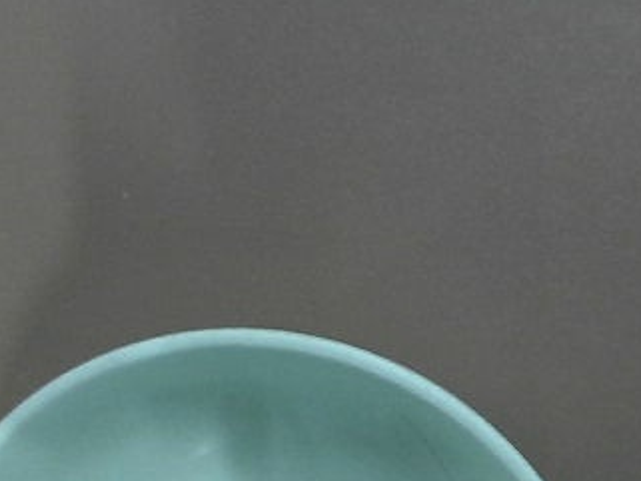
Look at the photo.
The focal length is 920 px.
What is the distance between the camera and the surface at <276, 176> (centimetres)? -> Around 22.0 centimetres.
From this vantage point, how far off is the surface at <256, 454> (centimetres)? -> Around 22.0 centimetres.
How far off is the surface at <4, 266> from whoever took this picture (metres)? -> Its depth is about 0.238 metres.
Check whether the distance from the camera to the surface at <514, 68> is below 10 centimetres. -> no
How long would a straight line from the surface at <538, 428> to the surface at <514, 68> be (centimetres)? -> Just about 8.3 centimetres.
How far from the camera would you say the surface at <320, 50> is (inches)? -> 8.5 inches.
